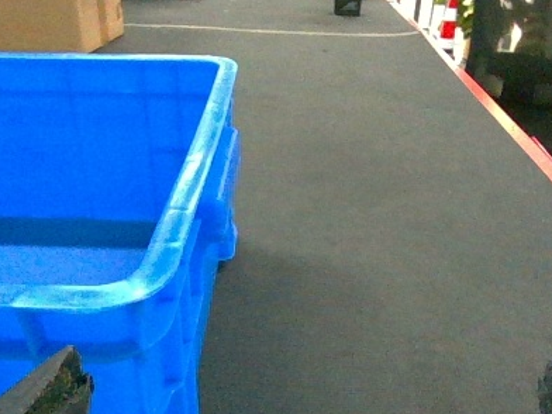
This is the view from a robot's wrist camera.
**What's the camera depth reading for the black office chair at pixel (538, 16) (centimeters)?**
209.6 cm

**What depth would a depth sensor at the camera report for point (420, 389) (centimeters)?**
38.3 cm

**How far away from the viewer does point (493, 17) sit (centimeters)?**
216.1 cm

**distance camera point (20, 234)
Measure in centimeters.**
51.6 cm

**Figure out whether point (9, 328) or point (362, 95) is nearer the camera.**
Point (9, 328)

**how far away is the black office chair at pixel (538, 16) from point (493, 17)
Measure in centimeters.**
15.5 cm

